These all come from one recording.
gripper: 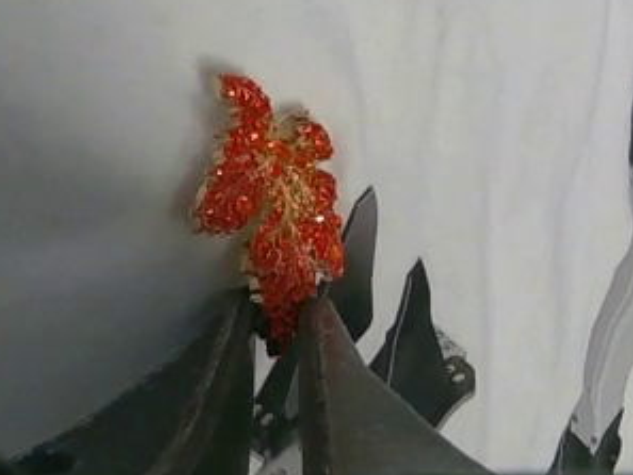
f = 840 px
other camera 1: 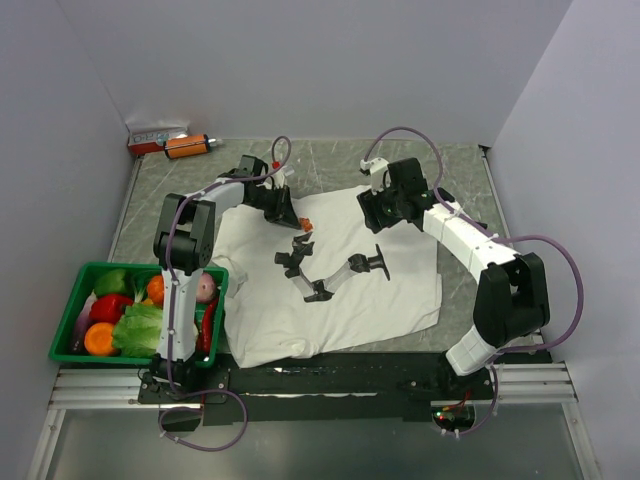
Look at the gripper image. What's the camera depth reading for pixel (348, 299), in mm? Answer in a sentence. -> Relative to the camera, pixel (348, 299) sits at a depth of 183 mm.
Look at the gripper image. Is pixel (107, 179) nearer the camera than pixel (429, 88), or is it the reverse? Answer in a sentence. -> Of pixel (107, 179) and pixel (429, 88), the lower depth value goes to pixel (107, 179).
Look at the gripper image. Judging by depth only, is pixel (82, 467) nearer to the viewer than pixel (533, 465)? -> yes
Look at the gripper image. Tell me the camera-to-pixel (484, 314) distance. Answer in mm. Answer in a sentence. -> Pixel (484, 314) is at a depth of 226 mm.
